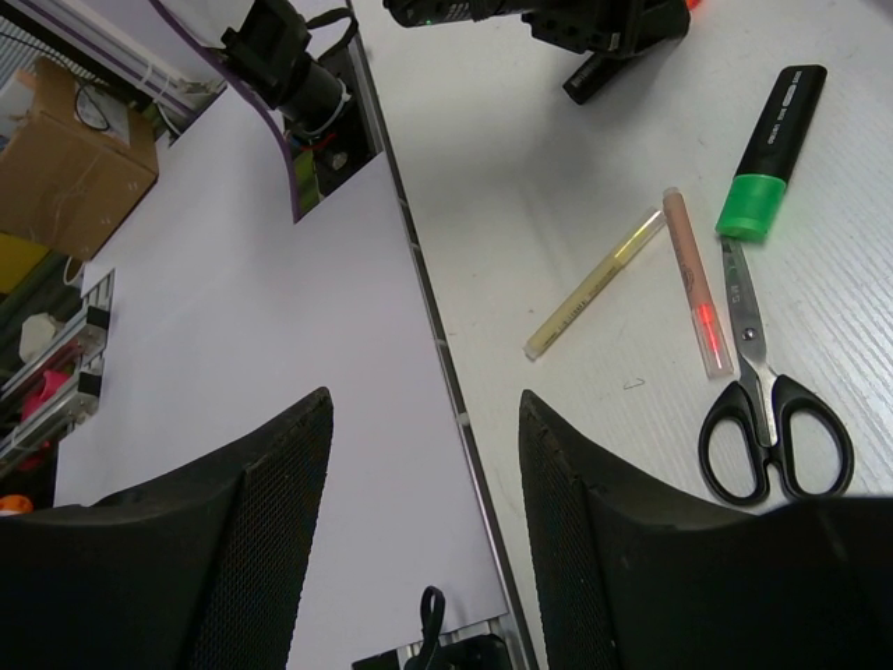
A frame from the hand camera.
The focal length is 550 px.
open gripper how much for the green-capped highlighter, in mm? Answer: 26 millimetres.
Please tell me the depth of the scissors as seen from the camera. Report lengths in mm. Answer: 269 millimetres.
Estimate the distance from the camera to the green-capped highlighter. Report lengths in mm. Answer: 292 millimetres.
